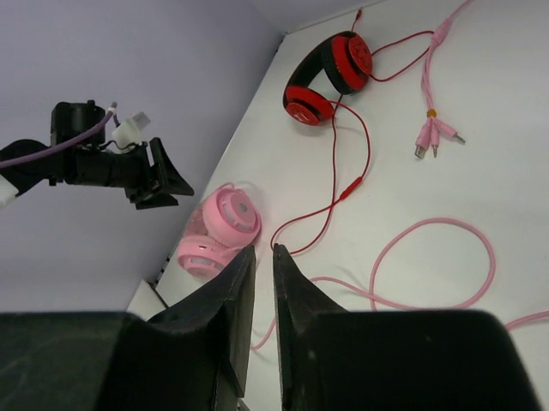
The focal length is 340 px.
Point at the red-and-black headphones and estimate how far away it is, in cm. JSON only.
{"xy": [344, 56], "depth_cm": 49.4}
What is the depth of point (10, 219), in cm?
65.8
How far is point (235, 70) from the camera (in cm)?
84.4
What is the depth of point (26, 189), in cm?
44.0
